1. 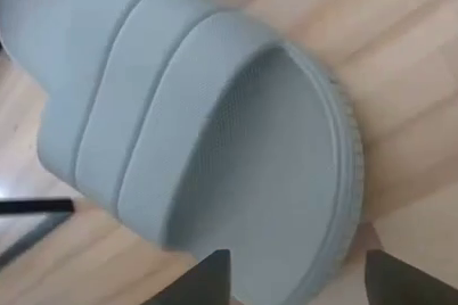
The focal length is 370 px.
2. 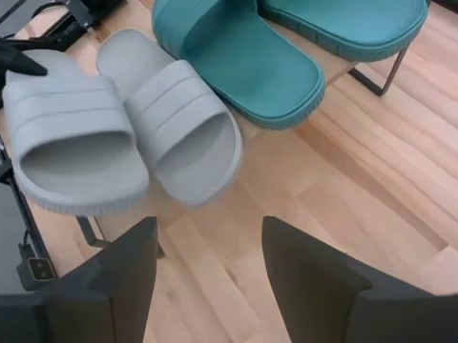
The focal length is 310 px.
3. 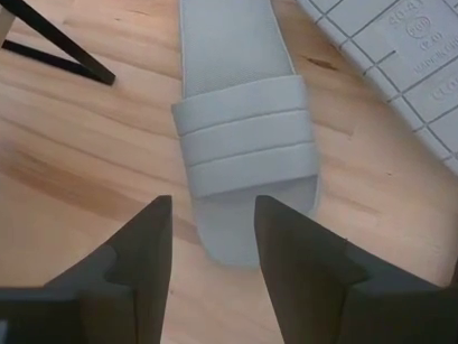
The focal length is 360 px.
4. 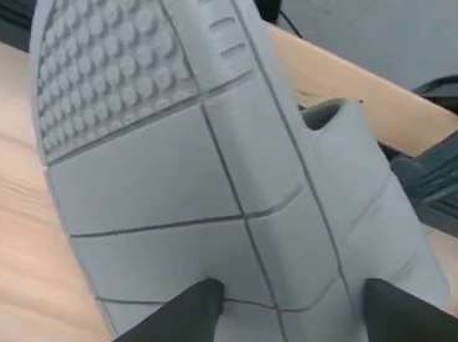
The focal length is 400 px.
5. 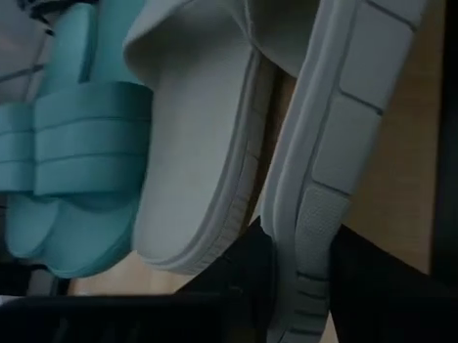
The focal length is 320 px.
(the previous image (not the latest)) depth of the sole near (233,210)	92 mm
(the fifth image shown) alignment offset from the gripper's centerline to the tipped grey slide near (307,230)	right 1 mm / up 15 mm
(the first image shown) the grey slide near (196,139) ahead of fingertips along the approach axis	30 mm
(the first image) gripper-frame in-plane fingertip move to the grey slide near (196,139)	left 36 mm / up 30 mm
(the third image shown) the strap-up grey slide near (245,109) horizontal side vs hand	right
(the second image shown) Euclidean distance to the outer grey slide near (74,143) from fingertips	200 mm
